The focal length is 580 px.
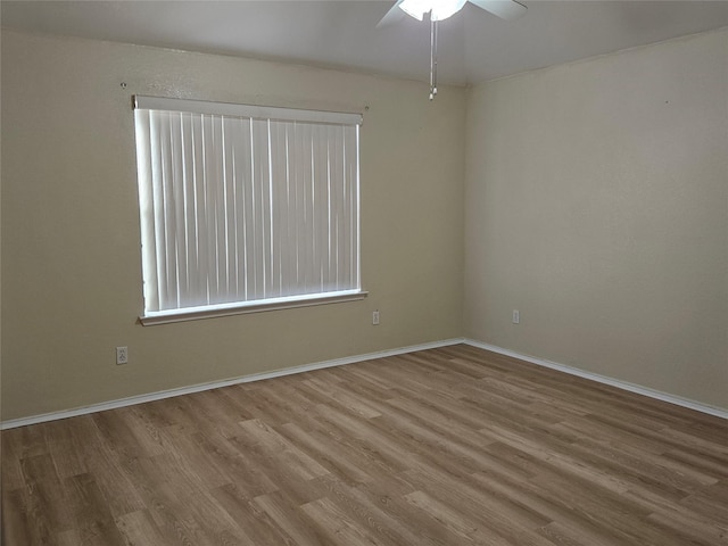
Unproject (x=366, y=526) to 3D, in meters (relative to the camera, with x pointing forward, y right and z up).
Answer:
(2.40, 0.01, -1.04)

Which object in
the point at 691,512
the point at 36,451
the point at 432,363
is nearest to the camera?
the point at 691,512

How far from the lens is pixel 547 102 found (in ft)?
14.6

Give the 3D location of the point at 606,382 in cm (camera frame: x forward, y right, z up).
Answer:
(417, 174, -78)

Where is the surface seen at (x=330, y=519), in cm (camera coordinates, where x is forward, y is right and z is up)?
(245, -14, -103)

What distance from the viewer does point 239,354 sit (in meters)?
4.22

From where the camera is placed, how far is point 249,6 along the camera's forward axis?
3.39 m

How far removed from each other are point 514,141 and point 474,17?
1183 mm

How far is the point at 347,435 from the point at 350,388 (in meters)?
0.80

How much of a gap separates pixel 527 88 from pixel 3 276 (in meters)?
3.89

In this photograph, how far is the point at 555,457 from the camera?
3006 millimetres

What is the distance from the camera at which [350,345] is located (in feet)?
15.6

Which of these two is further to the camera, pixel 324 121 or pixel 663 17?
pixel 324 121

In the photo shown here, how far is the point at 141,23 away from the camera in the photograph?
3387 millimetres

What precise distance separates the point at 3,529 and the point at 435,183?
3.86 meters

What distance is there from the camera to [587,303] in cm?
430

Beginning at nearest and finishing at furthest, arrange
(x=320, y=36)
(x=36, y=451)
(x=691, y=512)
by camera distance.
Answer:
(x=691, y=512), (x=36, y=451), (x=320, y=36)

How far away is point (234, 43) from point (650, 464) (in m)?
3.44

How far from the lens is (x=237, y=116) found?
4.02m

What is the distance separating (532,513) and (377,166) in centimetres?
299

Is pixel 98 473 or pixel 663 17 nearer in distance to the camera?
pixel 98 473

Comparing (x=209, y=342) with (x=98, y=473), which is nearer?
(x=98, y=473)

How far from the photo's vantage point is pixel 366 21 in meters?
3.77
